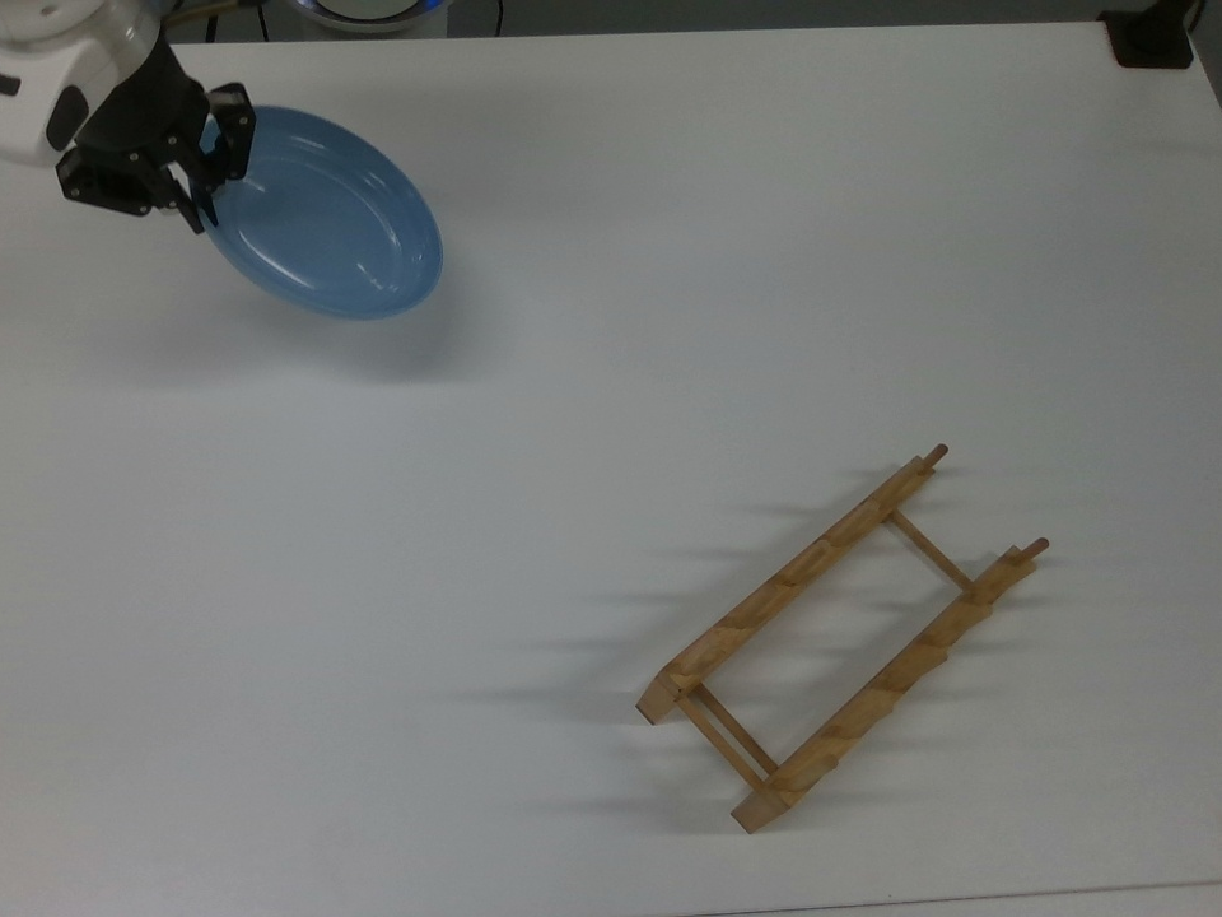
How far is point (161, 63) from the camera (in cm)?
63.1
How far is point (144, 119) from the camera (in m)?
0.64
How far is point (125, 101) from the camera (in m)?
0.62
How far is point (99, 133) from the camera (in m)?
0.64
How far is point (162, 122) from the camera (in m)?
0.65
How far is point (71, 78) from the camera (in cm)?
57.3
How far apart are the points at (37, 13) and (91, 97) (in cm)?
5.1
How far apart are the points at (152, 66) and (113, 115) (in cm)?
3.4
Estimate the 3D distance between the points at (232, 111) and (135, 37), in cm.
11.4
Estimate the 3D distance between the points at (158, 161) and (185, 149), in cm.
2.3
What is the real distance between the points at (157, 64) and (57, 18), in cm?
7.9
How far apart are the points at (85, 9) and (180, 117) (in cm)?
12.5
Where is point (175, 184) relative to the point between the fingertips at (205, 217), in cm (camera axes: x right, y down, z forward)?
-1.2, -1.4, -3.6
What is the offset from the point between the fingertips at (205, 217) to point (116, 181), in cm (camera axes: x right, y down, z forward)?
-4.2, -0.9, -6.4
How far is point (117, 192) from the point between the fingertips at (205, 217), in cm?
8.0
